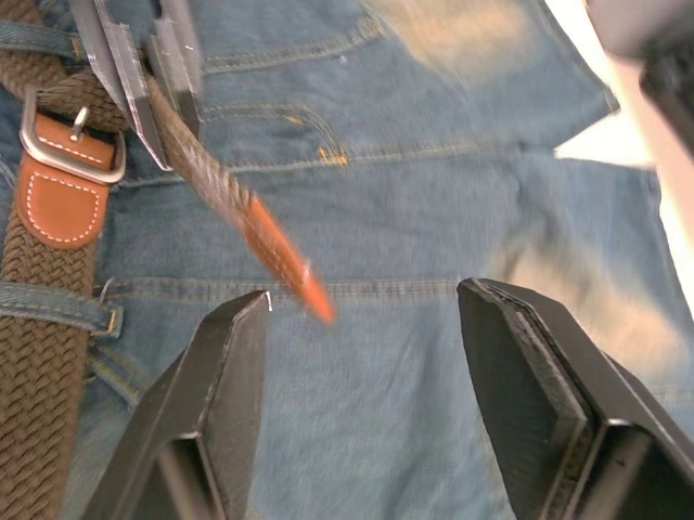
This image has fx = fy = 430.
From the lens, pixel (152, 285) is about 8.2 in away.
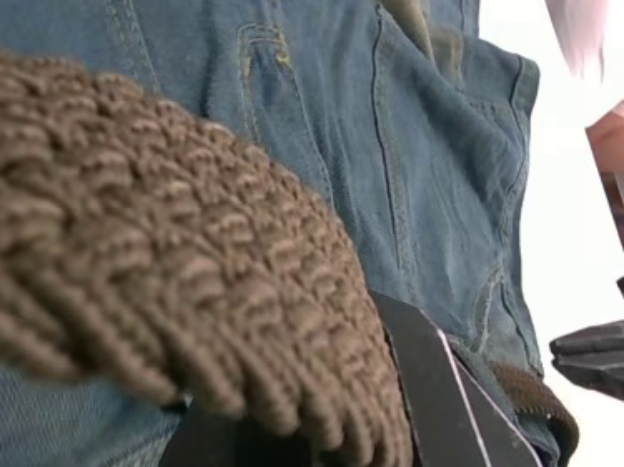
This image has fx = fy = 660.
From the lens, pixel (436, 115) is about 15.0 in away.
